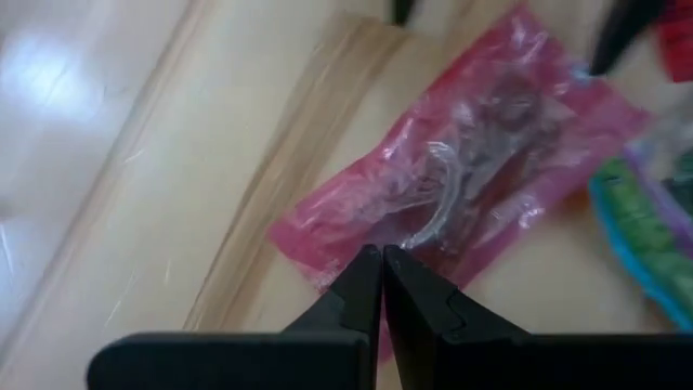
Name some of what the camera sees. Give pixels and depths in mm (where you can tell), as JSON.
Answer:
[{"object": "pink see-through candy", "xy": [476, 185]}, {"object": "pink wrapper", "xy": [325, 244], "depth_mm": 117}]

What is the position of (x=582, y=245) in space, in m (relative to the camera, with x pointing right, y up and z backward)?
(0.074, -0.015, -0.111)

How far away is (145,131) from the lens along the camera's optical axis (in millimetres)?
131

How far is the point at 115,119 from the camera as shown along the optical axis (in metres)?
0.133

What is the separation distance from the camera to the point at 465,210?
115mm

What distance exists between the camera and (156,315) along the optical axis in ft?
0.383

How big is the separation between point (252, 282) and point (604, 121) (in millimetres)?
128

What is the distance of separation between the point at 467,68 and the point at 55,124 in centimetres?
15.7

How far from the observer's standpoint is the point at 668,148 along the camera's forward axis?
11.4 centimetres

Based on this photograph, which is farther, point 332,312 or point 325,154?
point 325,154

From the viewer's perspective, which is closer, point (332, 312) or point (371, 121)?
point (332, 312)

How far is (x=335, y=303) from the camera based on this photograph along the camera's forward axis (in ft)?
0.223

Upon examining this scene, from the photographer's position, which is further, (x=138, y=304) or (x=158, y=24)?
(x=158, y=24)

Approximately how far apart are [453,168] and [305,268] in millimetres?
59

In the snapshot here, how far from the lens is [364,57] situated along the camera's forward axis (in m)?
0.130

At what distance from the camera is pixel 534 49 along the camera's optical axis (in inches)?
4.86

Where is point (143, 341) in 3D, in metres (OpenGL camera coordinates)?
(-0.021, -0.014, -0.035)

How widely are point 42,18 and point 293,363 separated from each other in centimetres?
18.8
